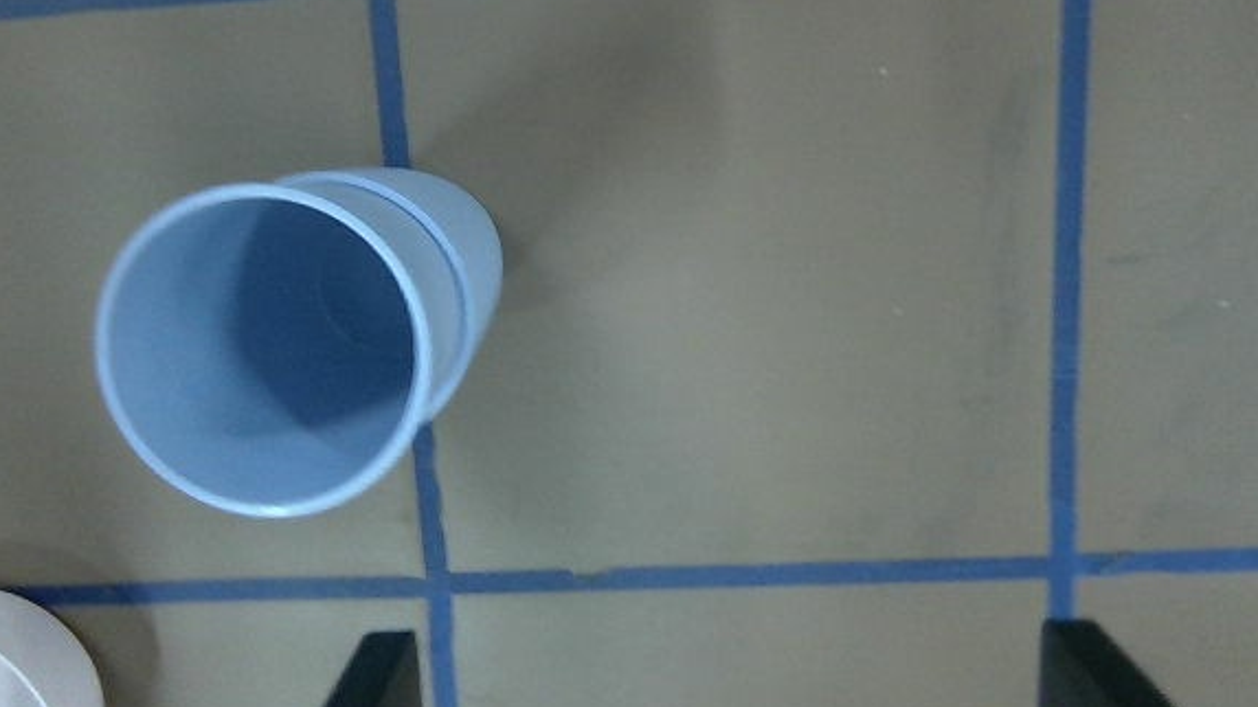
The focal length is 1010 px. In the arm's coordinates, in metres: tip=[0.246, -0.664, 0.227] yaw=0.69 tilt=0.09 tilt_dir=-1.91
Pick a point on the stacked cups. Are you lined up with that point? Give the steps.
Stacked cups: at (293, 348)
Where the gripper would land: (729, 352)
Offset right in the image ≈ -0.145 m
Offset up in the image ≈ 0.012 m
Image right, in the arm's axes = (cos(yaw), sin(yaw)) = (cos(0.69), sin(0.69)) = (0.771, 0.637)
Image up, in the arm's axes = (-sin(yaw), cos(yaw)) = (-0.637, 0.771)
Move = offset right × image right + offset up × image up = -0.145 × (0.771, 0.637) + 0.012 × (-0.637, 0.771) = (-0.119, -0.083) m
Target = tip + move = (0.246, -0.664) + (-0.119, -0.083) = (0.127, -0.747) m
Length of the move = √((-0.119)² + (-0.083)²) = 0.145 m
Lined up (within 0.02 m)? 0.145 ≥ 0.02, so no
